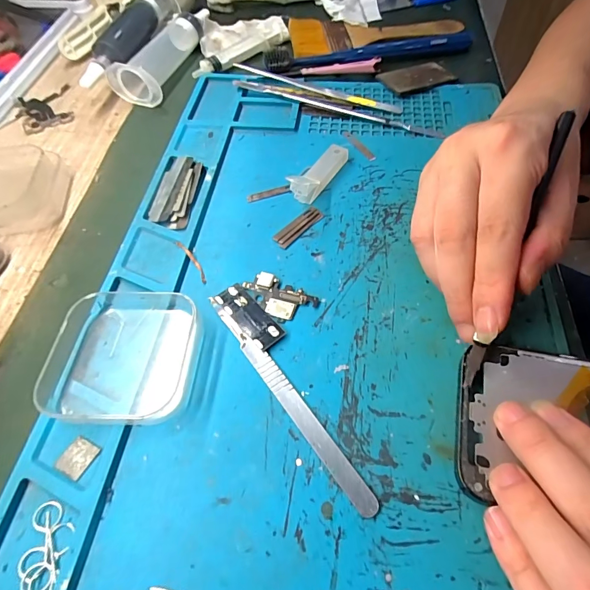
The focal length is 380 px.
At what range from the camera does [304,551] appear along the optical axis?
0.488 ft

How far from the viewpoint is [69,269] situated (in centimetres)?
24.0

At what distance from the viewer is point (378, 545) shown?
5.77 inches

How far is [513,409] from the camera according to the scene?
153 mm

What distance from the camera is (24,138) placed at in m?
0.31

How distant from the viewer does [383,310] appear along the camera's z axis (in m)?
0.20

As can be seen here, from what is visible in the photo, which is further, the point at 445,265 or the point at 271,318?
the point at 271,318

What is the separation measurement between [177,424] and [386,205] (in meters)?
0.17

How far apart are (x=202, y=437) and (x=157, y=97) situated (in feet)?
0.88

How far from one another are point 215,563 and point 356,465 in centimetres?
6.6

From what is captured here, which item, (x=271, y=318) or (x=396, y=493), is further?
(x=271, y=318)

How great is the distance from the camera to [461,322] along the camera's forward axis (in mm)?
175

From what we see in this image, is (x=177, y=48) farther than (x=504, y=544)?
Yes

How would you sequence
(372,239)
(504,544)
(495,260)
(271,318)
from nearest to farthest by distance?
1. (504,544)
2. (495,260)
3. (271,318)
4. (372,239)

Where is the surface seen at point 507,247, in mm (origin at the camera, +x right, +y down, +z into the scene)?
(93, -21, 156)

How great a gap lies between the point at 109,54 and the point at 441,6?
1.048 ft

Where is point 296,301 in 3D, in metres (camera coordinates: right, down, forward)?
(0.002, 0.004, 0.208)

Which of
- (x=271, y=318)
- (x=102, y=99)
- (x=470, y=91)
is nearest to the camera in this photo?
(x=271, y=318)

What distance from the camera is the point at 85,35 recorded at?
36.3 cm

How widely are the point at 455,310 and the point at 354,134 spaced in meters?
0.17

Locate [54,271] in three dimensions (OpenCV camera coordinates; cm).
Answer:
(-13.9, -1.4, 23.9)

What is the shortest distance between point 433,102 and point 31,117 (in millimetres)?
317

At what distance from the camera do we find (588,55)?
0.22 m
